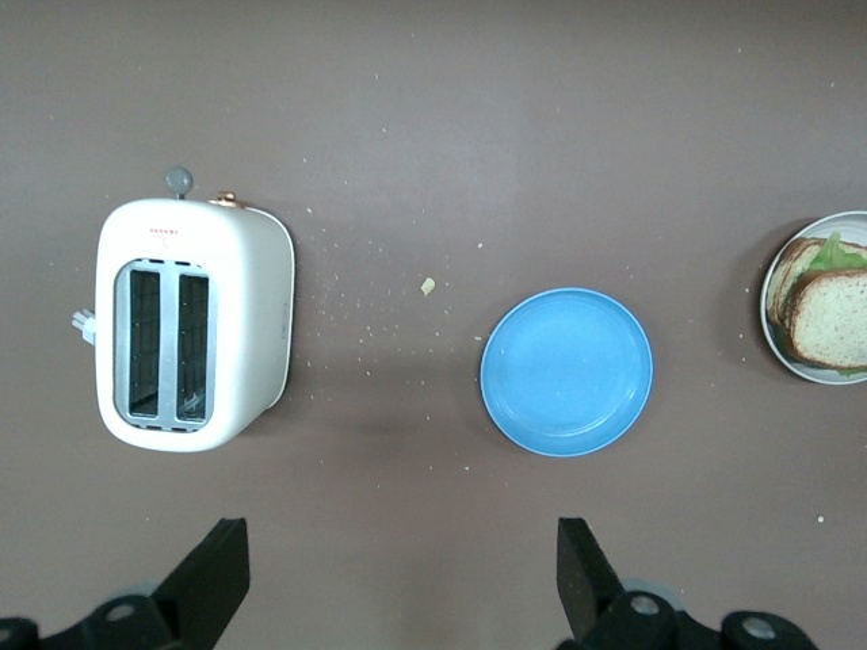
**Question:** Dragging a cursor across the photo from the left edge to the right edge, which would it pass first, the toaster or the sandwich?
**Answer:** the toaster

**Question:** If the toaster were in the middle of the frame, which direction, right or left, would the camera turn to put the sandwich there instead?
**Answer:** right

